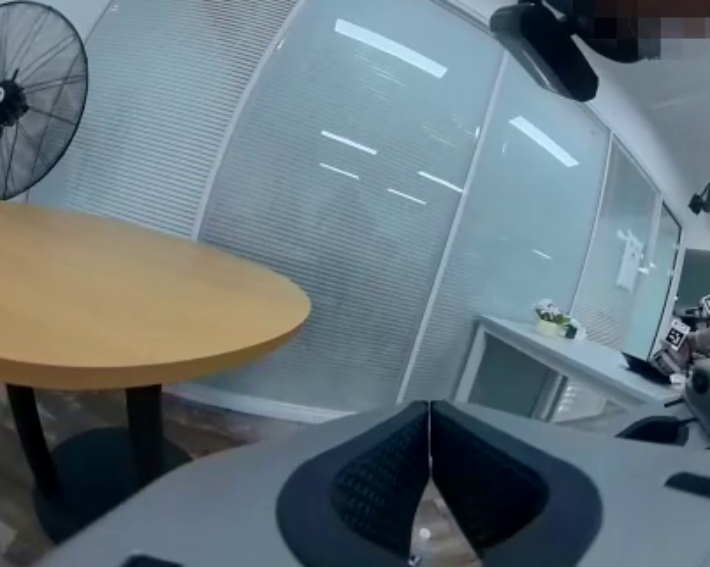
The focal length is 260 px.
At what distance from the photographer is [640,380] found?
0.524 meters

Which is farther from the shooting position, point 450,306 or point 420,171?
point 450,306

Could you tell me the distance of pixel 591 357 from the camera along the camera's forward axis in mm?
762

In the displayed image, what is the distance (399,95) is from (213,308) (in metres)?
1.162

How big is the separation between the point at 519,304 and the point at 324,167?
1.257m

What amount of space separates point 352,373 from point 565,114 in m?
1.990

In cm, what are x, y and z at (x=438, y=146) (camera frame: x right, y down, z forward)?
(36.5, -65.3, 111.7)

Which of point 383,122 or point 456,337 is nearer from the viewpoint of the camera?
point 383,122

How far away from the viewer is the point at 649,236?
4.671ft

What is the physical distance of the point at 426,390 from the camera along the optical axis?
134.0 centimetres

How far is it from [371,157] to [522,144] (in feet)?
2.803

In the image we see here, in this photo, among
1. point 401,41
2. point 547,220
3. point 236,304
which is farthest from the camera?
point 547,220

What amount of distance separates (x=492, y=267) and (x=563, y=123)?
1.074 meters

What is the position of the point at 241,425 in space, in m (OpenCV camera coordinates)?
(-0.540, 0.636, 1.148)

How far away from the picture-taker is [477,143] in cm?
112.8

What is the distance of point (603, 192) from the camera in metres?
1.266

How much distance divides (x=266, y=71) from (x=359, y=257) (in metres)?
0.916

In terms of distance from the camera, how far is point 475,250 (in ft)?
4.022

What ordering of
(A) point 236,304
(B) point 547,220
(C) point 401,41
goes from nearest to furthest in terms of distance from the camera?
(A) point 236,304, (C) point 401,41, (B) point 547,220

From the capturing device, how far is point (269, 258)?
113.7 cm

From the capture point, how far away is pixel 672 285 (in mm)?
1626

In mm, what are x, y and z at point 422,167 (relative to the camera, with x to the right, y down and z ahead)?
(291, -538, 1129)

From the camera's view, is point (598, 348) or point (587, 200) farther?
point (587, 200)
